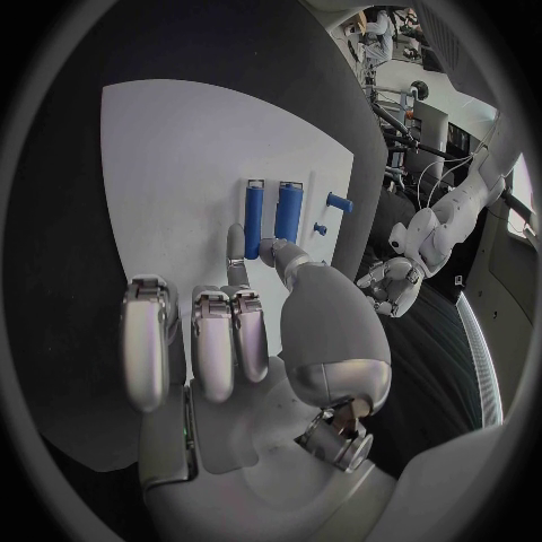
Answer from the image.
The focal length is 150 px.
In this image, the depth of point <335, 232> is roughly 317 mm.
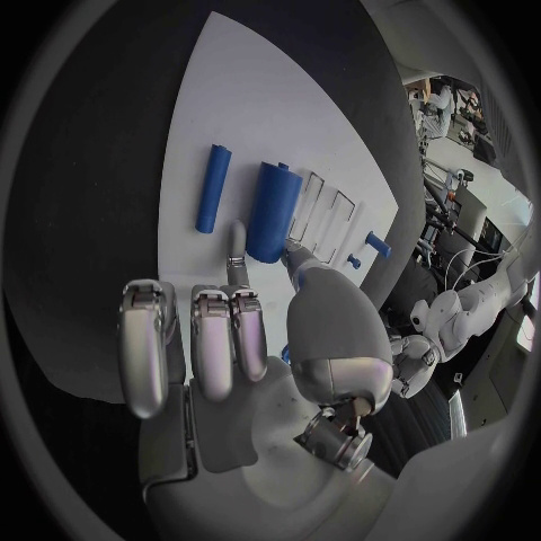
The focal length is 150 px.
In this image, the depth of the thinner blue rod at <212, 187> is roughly 92 mm.
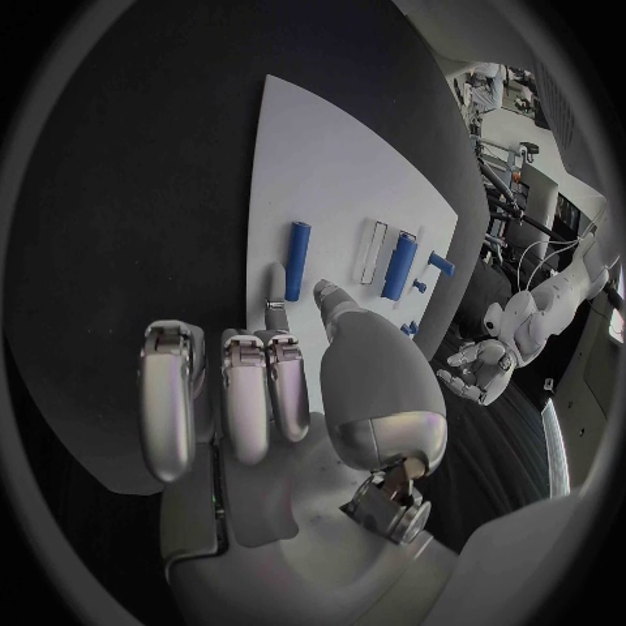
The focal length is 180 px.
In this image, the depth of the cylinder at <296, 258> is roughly 127 mm.
